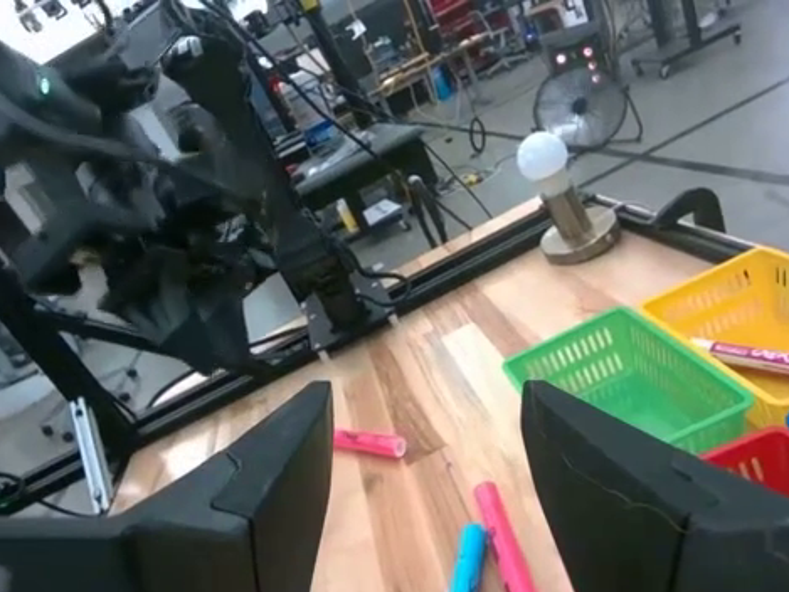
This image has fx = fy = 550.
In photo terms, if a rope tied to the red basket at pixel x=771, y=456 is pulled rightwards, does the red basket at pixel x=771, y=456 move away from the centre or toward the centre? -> away from the centre
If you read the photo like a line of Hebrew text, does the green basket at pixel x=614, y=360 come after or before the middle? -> before
